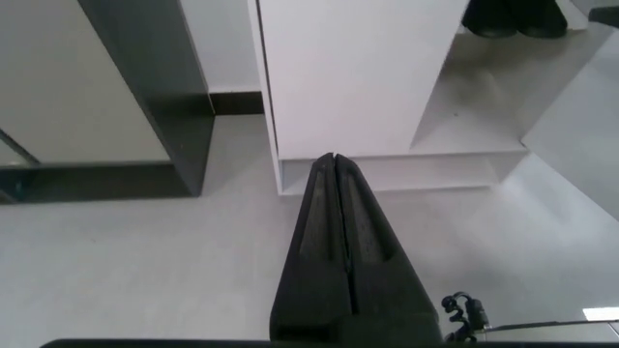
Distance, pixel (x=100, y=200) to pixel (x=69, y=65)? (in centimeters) 34.8 cm
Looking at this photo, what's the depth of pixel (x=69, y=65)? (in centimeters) 40.0 cm
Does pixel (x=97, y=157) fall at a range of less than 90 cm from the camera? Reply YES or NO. YES
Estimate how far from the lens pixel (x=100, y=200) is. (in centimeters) 65.9 cm
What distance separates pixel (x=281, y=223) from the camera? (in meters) 0.645 m
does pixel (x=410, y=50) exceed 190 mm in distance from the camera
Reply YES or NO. YES
